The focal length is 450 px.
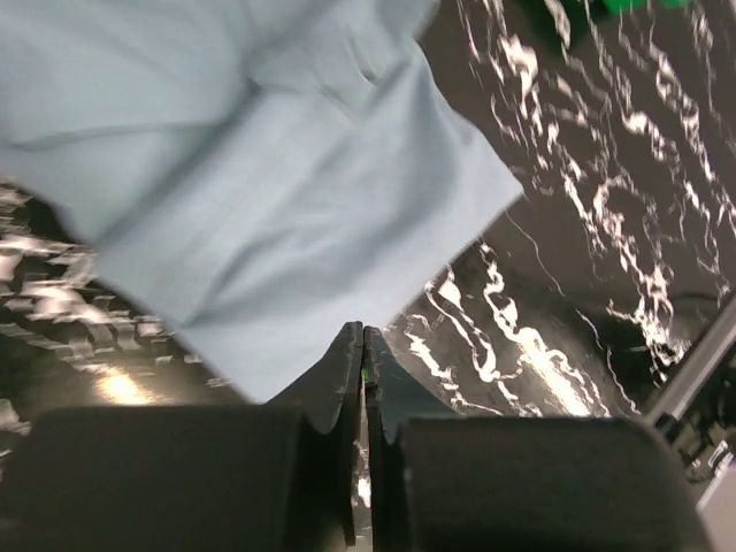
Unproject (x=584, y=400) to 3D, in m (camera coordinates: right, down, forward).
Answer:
(0.200, 0.112, 0.413)

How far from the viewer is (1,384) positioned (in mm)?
234

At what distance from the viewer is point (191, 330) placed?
25.6 cm

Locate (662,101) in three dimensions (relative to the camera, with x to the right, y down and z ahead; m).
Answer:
(0.275, -0.167, 0.416)

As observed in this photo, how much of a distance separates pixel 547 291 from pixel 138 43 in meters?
0.338

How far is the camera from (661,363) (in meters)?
0.454

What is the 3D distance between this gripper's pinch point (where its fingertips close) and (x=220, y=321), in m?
0.139

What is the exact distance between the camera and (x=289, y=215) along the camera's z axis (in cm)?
27.0

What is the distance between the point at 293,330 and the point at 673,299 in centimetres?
39.8

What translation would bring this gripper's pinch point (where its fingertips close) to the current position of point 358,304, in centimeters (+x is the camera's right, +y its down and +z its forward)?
(-0.5, -0.4, 13.8)

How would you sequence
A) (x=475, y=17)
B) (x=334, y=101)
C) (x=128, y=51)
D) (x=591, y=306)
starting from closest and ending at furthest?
(x=128, y=51), (x=334, y=101), (x=475, y=17), (x=591, y=306)

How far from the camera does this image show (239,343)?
260 mm

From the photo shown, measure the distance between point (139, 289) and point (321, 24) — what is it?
0.183 meters

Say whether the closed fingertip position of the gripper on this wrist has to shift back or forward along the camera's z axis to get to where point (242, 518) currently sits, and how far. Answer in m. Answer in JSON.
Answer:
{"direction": "back", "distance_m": 0.113}

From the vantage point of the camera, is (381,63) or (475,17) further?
(475,17)

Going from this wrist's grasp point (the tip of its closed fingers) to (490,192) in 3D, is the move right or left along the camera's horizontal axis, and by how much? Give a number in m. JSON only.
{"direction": "right", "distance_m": 0.084}

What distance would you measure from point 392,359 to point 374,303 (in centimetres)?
17.9

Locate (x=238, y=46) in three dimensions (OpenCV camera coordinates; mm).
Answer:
(-73, -130, 247)

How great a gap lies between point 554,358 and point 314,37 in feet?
1.036

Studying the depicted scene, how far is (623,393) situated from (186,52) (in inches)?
18.18

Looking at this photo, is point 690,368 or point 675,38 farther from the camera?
point 690,368

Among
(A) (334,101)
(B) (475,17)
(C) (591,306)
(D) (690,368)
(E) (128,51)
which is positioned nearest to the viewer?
(E) (128,51)

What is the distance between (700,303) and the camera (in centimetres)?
47.1

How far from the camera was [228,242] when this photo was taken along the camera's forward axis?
259 millimetres

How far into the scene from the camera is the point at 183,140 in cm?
24.2

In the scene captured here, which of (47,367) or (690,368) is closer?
(47,367)

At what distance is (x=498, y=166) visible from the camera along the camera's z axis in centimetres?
30.3
